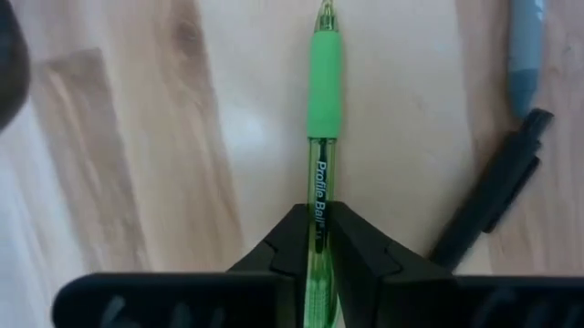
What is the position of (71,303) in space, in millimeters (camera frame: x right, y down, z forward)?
(-27, 16, 35)

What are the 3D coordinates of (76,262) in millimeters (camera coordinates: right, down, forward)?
(-98, 43, 132)

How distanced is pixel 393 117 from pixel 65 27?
13.4 cm

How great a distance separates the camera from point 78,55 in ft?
0.390

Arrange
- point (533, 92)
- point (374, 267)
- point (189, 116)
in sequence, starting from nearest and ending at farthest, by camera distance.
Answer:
point (374, 267) < point (533, 92) < point (189, 116)

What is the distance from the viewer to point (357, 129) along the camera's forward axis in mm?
107

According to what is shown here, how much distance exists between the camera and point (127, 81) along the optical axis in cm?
11.7

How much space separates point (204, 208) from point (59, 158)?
0.069 metres

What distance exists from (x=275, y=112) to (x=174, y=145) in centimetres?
4.3

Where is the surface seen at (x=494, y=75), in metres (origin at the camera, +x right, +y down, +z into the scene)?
(0.067, -0.031, 0.098)

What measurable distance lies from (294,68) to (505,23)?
0.232 ft

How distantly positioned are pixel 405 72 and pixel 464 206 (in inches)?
1.97

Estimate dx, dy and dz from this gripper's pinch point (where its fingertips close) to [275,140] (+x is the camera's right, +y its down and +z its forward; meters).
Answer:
(-0.017, -0.029, 0.002)

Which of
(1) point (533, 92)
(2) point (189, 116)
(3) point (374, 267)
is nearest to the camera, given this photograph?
(3) point (374, 267)

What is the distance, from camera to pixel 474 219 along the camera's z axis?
9.8 cm

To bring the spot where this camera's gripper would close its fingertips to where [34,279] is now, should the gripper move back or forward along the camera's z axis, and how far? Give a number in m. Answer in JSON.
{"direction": "forward", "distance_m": 0.027}

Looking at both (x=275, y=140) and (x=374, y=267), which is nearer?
(x=374, y=267)

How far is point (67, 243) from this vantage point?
131mm

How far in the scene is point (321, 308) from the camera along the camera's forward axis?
4.15 inches

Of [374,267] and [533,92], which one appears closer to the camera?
[374,267]

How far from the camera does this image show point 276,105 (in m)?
0.110

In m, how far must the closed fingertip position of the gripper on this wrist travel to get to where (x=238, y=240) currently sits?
0.035

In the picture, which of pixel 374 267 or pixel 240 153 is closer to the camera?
pixel 374 267

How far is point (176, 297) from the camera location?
3.5 centimetres

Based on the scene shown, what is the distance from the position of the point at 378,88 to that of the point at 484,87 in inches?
1.38

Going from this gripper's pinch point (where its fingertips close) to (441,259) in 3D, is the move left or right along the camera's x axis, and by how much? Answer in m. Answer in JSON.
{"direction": "right", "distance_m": 0.041}

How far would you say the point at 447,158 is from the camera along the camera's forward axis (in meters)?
0.103
